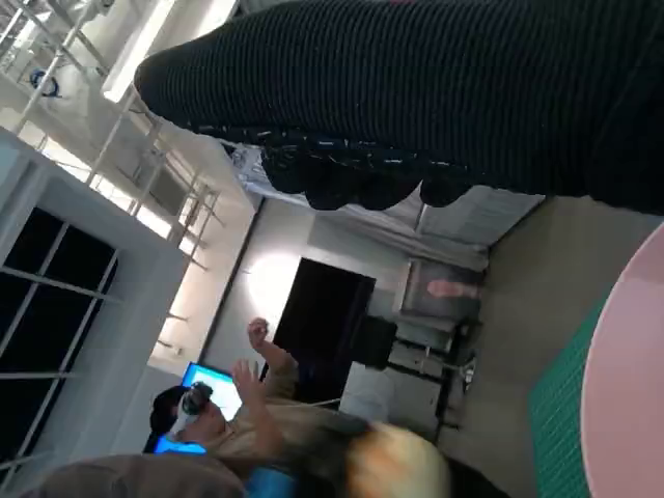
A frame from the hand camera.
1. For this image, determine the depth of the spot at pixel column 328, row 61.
I'd say 68 mm.
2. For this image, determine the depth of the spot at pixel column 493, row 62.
I'd say 60 mm.
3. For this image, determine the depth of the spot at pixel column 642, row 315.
I'd say 219 mm.
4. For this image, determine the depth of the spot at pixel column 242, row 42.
I'd say 73 mm.
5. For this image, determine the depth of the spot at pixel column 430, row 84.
I'd say 64 mm.
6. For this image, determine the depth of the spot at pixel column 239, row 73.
I'd say 73 mm.
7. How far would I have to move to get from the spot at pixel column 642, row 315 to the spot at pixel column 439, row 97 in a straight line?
Somewhere around 223 mm.
